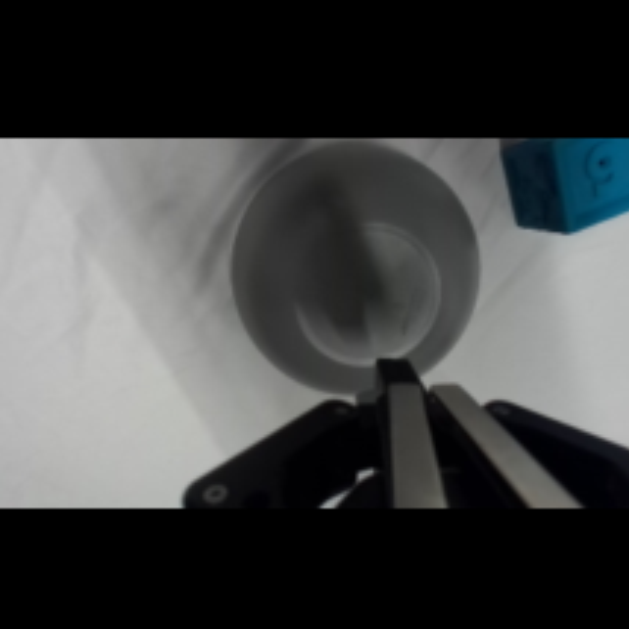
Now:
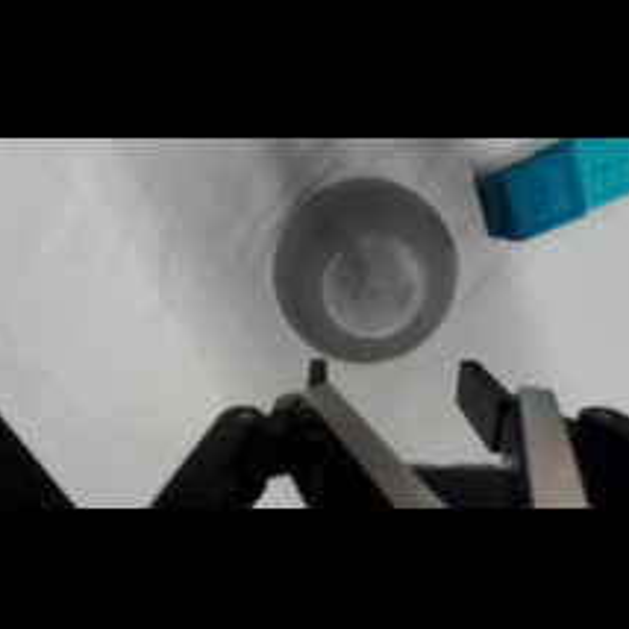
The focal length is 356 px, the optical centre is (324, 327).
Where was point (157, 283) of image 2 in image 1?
[73, 285]
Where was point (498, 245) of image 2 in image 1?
[529, 238]
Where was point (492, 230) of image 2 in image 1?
[523, 218]
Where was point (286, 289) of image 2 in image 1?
[246, 296]
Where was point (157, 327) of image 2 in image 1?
[77, 343]
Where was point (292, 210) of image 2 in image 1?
[256, 186]
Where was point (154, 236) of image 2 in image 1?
[64, 220]
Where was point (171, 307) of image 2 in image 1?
[95, 316]
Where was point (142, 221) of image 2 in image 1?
[45, 199]
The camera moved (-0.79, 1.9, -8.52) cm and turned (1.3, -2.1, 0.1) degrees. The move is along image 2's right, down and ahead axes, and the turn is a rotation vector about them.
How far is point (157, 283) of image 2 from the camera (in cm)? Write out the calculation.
In image 1: (73, 285)
Lens distortion: small
Without the rotation = (73, 285) rotated by (-1.3, 2.1, -0.1) degrees = (93, 295)
Disparity in x = 93 - 157 = -64 px
Pixels from centre = 93 - 324 = -231 px
Depth = (focal length × move right - pixels from centre × move ahead) / disparity = (356 × (-0.79) - (-231) × (-8.52)) / (-64) = (-281.24 - 1968.12) / (-64) = -2249.36 / (-64) = 35.1 cm
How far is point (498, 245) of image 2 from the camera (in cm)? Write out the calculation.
In image 1: (529, 238)
Lens distortion: small
Without the rotation = (529, 238) rotated by (-1.3, 2.1, -0.1) degrees = (545, 244)
Disparity in x = 545 - 498 = 47 px
Pixels from centre = 545 - 324 = 221 px
Depth = (focal length × move right - pixels from centre × move ahead) / disparity = (356 × (-0.79) - 221 × (-8.52)) / 47 = (-281.24 - (-1882.92)) / 47 = 1601.68 / 47 = 34.1 cm
